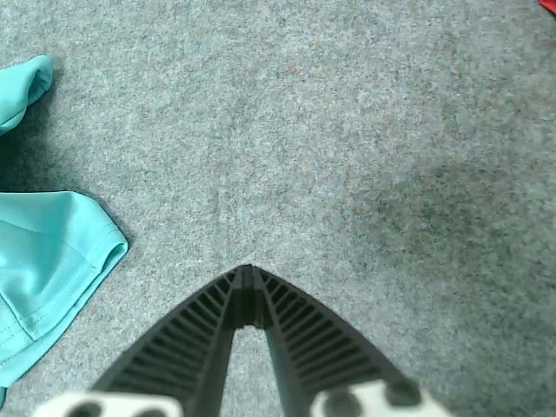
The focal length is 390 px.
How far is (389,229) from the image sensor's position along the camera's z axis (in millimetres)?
224

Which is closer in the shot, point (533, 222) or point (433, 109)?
point (533, 222)

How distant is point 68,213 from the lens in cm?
26.4

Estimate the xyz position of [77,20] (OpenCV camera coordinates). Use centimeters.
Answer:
(-15.4, -14.7, 30.5)

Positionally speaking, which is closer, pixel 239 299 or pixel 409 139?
pixel 239 299

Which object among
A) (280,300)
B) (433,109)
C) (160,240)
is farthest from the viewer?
(160,240)

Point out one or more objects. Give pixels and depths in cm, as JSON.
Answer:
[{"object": "rumpled teal shirt", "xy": [43, 261], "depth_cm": 25.8}]

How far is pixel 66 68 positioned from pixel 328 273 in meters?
0.25

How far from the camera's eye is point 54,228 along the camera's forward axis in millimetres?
259

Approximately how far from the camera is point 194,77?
0.27 meters

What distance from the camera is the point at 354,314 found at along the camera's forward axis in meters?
0.22

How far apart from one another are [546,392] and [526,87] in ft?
0.53

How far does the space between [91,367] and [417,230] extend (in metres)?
0.22

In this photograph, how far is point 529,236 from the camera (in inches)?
8.14

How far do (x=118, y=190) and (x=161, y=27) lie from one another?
4.83 inches

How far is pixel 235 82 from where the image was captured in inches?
10.33

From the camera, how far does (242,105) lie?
258mm

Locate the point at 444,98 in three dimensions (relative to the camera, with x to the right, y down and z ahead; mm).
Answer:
(98, -64, 229)
